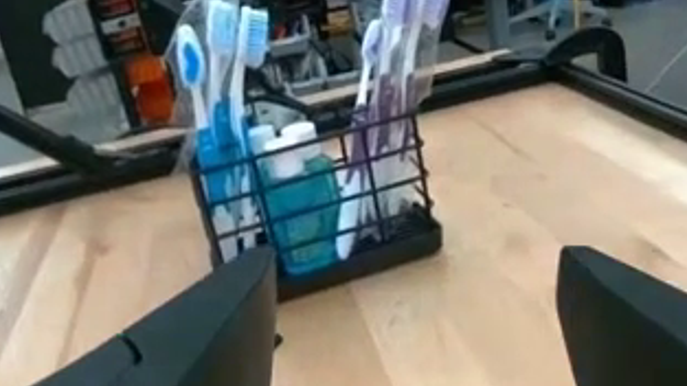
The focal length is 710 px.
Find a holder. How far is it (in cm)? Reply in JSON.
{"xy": [400, 235], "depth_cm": 48.3}
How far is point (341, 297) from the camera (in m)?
0.458
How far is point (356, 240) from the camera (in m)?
0.478
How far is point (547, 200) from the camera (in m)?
0.530
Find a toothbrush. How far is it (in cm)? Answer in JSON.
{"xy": [352, 200], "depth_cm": 46.3}
